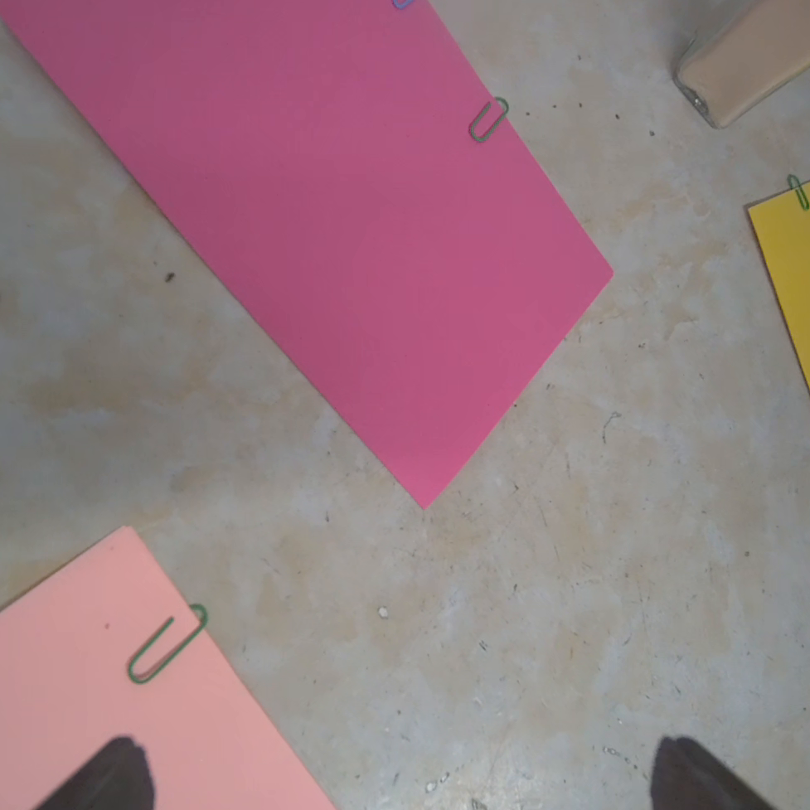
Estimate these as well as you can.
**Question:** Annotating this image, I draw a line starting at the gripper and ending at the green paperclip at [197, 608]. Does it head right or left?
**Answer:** Left

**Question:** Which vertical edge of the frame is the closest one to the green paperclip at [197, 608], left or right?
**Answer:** Left

